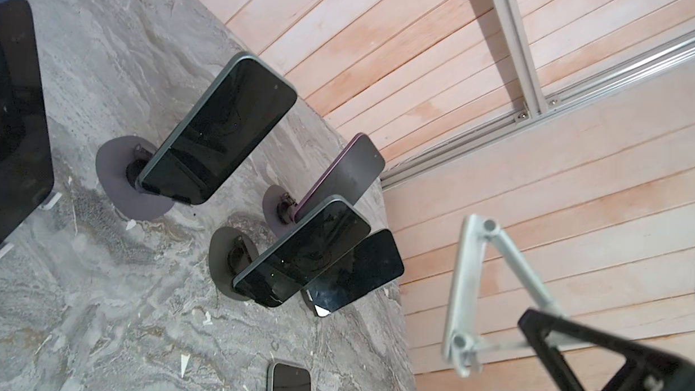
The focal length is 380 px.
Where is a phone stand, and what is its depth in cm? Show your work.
Location: (124, 153)
Opposite edges: (119, 137), (146, 220)
Apparent span = √((146 − 119)² + (220 − 137)²) = 87 px
Actual span ≈ 8.3 cm
Distance = focal length × actual span ÷ apparent span = 380 × 8.3 ÷ 87 = 36.3 cm
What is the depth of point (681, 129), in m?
0.69
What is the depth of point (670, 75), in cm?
72.4
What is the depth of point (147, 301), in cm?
34.8
